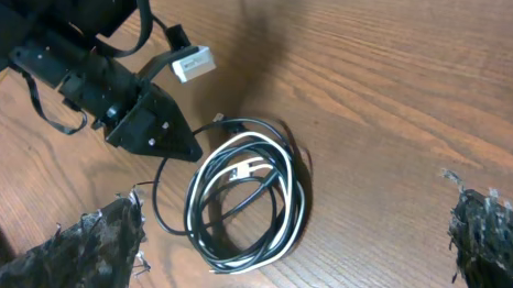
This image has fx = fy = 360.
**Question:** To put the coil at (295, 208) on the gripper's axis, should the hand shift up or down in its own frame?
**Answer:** Move down.

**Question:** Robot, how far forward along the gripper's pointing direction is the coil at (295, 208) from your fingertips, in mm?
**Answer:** Looks like 200 mm.

